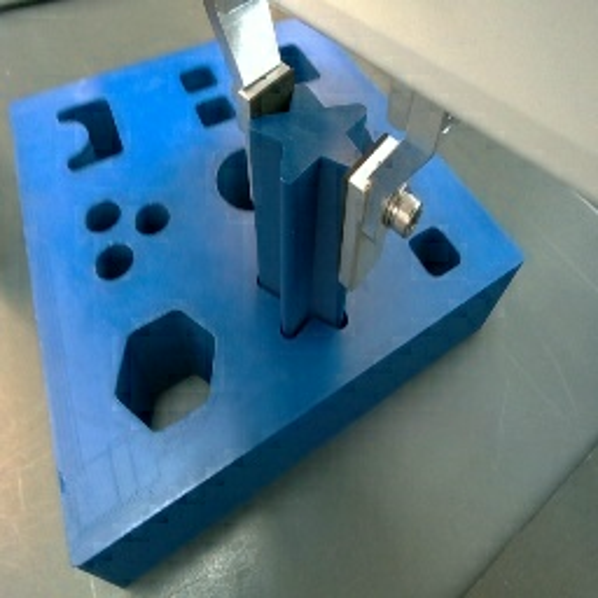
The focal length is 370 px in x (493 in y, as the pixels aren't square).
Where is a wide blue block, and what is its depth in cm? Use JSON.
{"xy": [143, 274], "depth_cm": 18.0}
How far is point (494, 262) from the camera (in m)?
0.194
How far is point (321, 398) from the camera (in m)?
0.155
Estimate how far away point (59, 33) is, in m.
0.380
